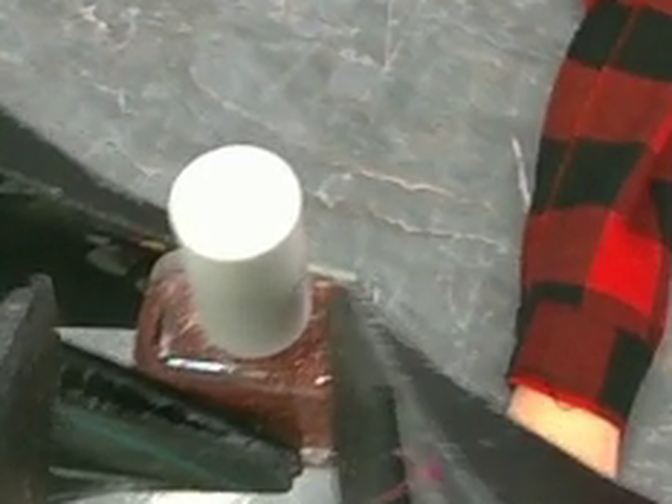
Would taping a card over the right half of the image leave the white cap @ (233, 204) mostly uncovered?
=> yes
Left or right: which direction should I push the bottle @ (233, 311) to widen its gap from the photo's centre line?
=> left
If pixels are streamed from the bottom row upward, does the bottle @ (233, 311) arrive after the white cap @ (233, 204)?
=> no
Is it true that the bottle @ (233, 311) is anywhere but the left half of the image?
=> no
